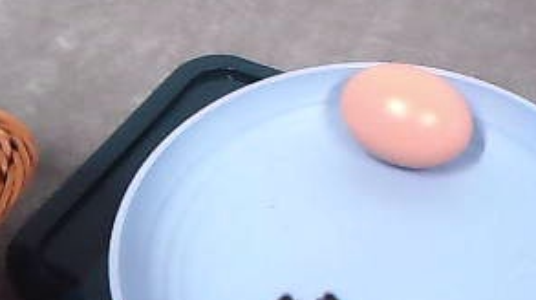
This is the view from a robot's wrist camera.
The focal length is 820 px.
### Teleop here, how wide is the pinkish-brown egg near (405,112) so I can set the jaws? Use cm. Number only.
5.6

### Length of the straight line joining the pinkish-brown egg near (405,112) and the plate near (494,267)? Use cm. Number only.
7.1

